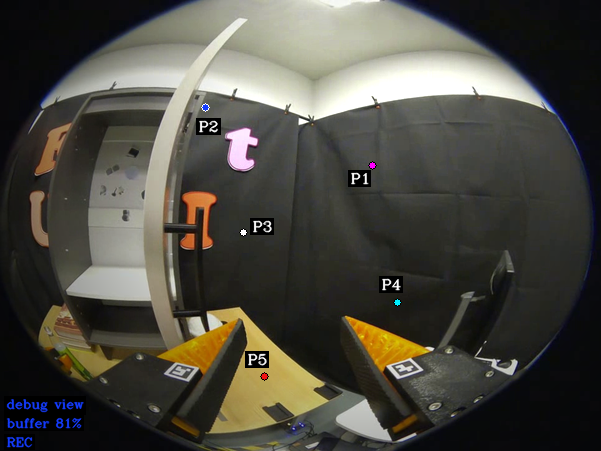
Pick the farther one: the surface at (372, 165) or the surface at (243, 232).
surface at (243, 232)
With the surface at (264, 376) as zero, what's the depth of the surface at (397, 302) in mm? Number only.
128
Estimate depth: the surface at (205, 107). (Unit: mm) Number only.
356
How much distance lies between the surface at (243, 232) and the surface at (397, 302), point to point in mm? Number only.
396
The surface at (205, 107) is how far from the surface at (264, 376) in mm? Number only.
620
